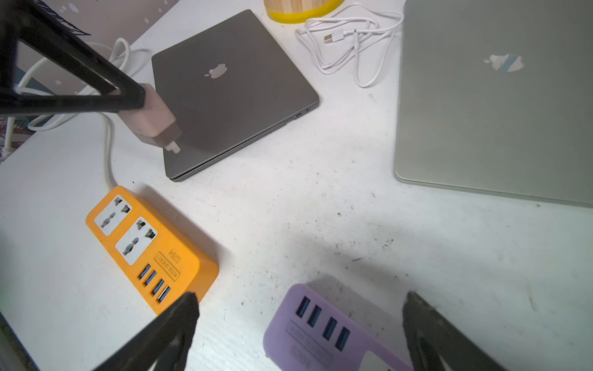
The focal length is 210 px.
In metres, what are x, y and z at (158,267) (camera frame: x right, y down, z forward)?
(-0.121, 0.068, 0.182)

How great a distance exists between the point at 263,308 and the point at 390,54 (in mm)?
340

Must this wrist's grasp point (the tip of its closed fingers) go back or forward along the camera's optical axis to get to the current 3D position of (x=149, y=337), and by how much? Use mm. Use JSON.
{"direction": "back", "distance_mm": 27}

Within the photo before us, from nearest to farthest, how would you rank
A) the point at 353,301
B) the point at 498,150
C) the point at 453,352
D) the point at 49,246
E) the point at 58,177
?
the point at 453,352
the point at 353,301
the point at 498,150
the point at 49,246
the point at 58,177

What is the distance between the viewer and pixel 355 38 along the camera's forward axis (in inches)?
12.37

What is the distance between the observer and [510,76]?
229 millimetres

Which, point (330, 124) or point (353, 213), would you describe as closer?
point (353, 213)

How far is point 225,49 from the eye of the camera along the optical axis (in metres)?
0.363

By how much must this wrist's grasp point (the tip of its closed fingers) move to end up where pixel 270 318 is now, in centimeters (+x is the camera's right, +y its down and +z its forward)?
(-2.2, 5.6, 8.2)

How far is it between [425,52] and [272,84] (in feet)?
0.677

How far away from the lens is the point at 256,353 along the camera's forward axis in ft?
0.551

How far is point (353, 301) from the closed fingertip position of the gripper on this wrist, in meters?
0.098

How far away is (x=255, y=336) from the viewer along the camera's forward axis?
17.3 centimetres

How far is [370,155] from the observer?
230 mm

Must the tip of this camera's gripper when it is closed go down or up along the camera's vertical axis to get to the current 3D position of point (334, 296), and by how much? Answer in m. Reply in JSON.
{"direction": "down", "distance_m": 0.038}

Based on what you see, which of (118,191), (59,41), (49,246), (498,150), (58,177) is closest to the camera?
(59,41)

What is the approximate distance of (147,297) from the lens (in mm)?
172

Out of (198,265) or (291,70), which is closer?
(198,265)

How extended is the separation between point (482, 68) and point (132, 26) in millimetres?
718

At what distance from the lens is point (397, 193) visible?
0.205 meters

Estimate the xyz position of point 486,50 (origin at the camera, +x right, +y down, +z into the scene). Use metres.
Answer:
(0.233, -0.152, 0.253)

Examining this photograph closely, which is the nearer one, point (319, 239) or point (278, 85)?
point (319, 239)

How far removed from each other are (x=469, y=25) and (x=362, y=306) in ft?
1.177

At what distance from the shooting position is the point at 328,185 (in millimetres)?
222

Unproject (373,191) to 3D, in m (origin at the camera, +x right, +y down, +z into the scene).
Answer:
(0.079, 0.007, 0.211)

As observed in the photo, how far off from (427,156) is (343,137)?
0.290ft

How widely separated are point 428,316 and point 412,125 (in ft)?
0.649
